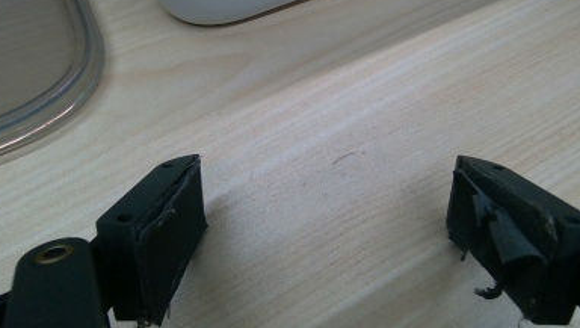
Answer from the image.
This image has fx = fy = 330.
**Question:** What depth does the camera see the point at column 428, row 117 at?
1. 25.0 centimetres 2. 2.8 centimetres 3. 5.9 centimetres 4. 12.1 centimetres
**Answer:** 4. 12.1 centimetres

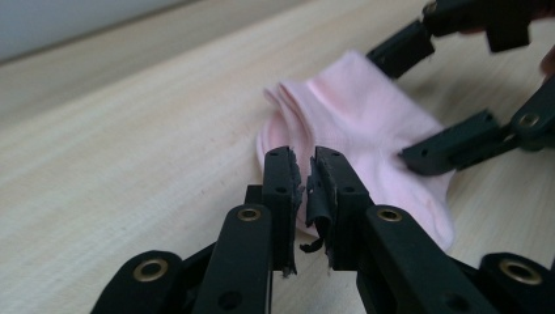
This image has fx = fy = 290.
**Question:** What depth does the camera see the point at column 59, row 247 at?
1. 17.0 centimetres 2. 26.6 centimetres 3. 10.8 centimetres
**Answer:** 3. 10.8 centimetres

